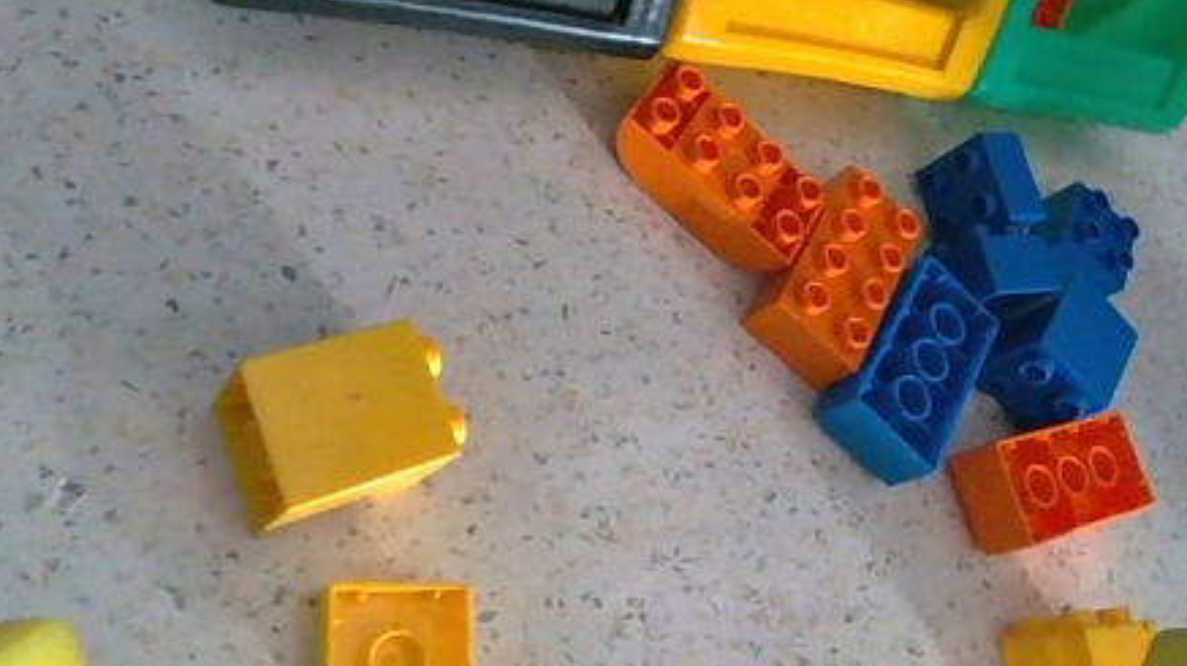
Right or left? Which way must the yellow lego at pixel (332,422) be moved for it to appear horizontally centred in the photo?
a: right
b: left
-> a
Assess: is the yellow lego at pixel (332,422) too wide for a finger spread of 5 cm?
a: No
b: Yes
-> a
